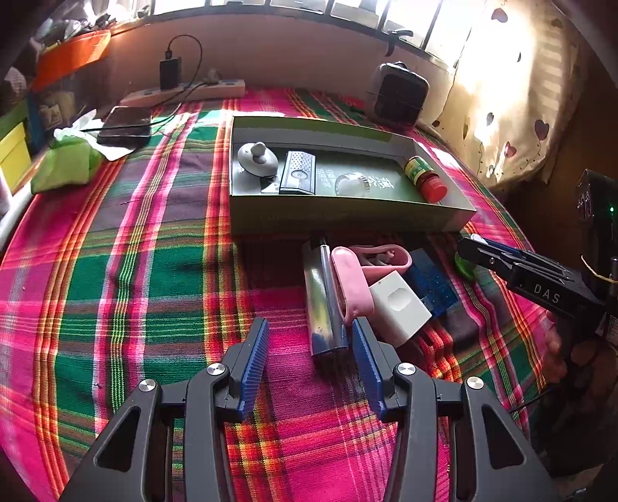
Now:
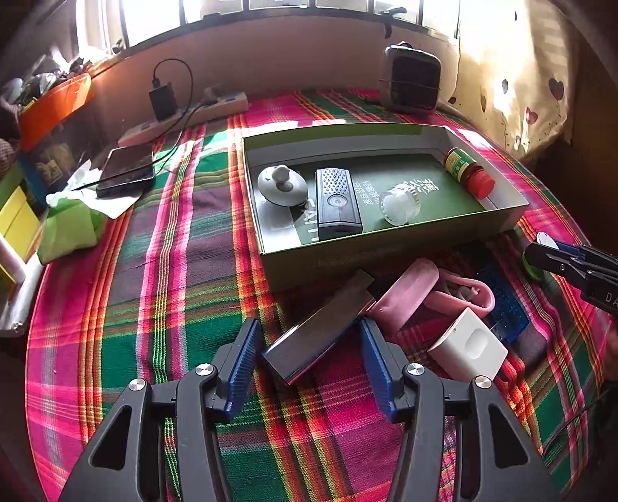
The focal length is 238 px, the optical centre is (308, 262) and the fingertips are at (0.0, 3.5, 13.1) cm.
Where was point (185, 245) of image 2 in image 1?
[167, 191]
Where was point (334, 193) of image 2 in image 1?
[298, 169]
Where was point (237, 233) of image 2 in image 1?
[212, 188]
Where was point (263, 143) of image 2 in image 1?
[249, 124]
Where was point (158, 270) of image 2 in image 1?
[140, 207]
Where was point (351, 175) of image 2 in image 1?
[316, 160]
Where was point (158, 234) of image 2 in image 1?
[145, 181]
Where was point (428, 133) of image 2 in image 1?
[397, 142]
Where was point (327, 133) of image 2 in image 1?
[305, 125]
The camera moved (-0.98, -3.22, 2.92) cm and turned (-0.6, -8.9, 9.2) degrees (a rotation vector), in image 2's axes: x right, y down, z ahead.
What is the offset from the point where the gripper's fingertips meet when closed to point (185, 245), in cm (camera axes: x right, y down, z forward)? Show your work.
Same point in image 1: (167, 191)
Lens distortion: too large to triangulate
Estimated depth ≈ 16.4 cm
Right of the camera ≈ -9.4 cm
Down from the camera ≈ -1.3 cm
From the fingertips = (right, down, depth) − fingertips = (-9.4, -1.3, 16.4) − (0.0, 3.5, 13.1) = (-9.4, -4.8, 3.3) cm
If I closed now, would that point be between the fingertips? no
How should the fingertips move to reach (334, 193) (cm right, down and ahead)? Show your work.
Same point in image 1: (298, 169)
Lens distortion: too large to triangulate
Estimated depth ≈ 15.7 cm
Right of the camera ≈ 1.8 cm
Down from the camera ≈ -4.7 cm
From the fingertips = (right, down, depth) − fingertips = (1.8, -4.7, 15.7) − (0.0, 3.5, 13.1) = (1.8, -8.2, 2.6) cm
If I closed now, would that point be between the fingertips? no
